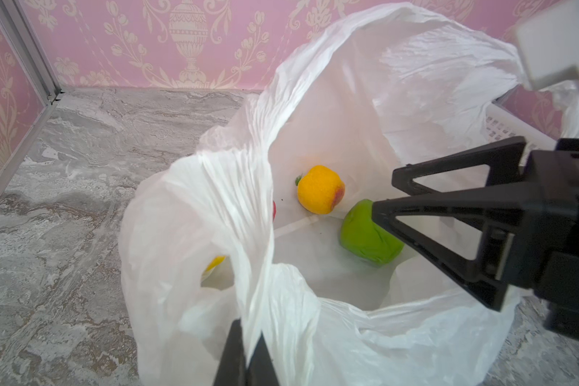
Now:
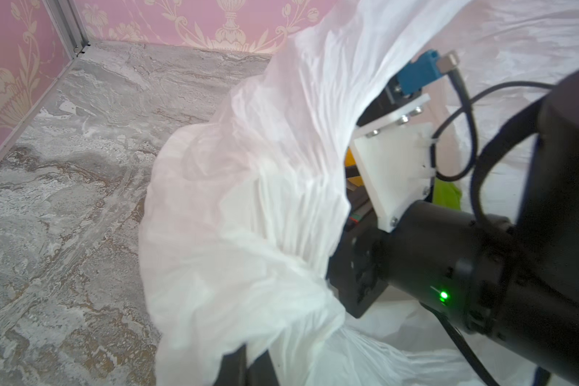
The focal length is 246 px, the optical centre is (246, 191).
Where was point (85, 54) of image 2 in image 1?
[60, 102]
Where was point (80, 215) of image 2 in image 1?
[73, 248]
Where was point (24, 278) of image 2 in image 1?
[29, 307]
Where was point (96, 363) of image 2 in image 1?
[101, 366]
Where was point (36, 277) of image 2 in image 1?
[40, 304]
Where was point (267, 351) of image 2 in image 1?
moved
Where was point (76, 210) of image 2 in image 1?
[69, 243]
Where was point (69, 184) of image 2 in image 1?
[59, 222]
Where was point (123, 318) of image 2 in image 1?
[120, 327]
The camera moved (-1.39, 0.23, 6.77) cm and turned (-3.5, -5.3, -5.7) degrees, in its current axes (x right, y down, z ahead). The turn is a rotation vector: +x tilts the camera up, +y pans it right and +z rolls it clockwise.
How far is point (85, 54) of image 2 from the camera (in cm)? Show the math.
Match in image 1: (60, 102)
Lens distortion: small, but non-square pixels can throw off triangulation
Depth by eye ~ 45.7 cm
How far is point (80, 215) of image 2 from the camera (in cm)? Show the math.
Match in image 1: (73, 248)
Lens distortion: small
With the camera's turn undone = (73, 248) rotated by (3.5, 5.3, 5.7) degrees = (103, 214)
Parallax in x = 103 - 80 = 23 px
Pixels from centre = 103 - 246 = -143 px
Depth = (focal length * move right - pixels from centre * move ahead) / parallax = (246 * (-1.39) - (-143) * 6.77) / 23 = (-341.94 - (-968.11)) / 23 = 626.17 / 23 = 27.2 cm
